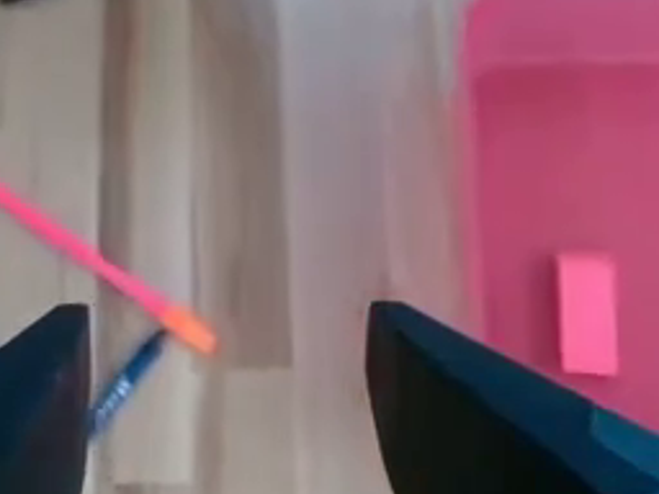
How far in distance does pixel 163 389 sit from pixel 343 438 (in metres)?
0.081

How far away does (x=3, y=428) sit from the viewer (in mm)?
67

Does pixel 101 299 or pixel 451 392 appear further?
pixel 101 299

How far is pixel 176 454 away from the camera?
1.204ft

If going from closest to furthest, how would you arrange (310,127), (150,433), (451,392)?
(451,392) < (150,433) < (310,127)

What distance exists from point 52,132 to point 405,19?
178mm

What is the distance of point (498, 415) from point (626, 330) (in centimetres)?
32.3

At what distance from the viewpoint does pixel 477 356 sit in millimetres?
94

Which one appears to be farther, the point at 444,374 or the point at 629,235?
the point at 629,235

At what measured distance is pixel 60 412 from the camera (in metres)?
0.080

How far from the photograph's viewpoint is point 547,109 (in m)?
0.399

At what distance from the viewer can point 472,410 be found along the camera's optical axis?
83mm

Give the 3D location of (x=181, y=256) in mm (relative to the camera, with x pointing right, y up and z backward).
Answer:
(-69, -4, -382)

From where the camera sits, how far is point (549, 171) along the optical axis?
394 millimetres

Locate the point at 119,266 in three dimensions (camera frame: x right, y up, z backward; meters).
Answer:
(-0.098, -0.009, -0.378)

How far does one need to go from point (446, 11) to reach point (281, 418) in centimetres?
20.4

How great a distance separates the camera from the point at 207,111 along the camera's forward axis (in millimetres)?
393

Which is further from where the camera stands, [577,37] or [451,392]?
[577,37]

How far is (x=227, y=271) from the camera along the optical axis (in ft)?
1.251

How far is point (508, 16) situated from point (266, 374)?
18.3 centimetres

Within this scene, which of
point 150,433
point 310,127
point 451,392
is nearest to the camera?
point 451,392

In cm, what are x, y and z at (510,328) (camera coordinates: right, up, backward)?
(7.4, -3.4, -38.2)

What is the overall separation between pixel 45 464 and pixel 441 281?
1.041 ft
